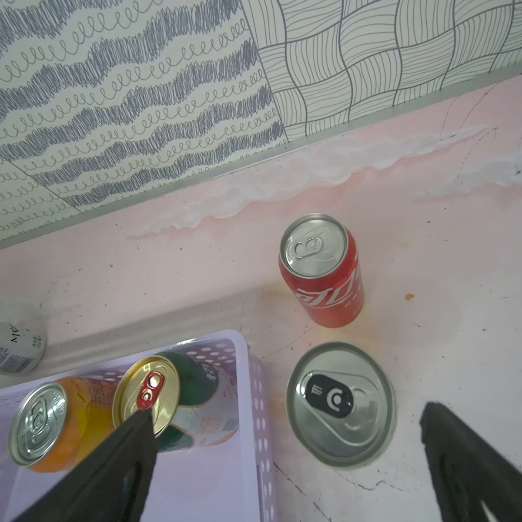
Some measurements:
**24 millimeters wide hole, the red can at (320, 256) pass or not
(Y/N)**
N.

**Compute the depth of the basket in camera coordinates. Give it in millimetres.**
275 millimeters.

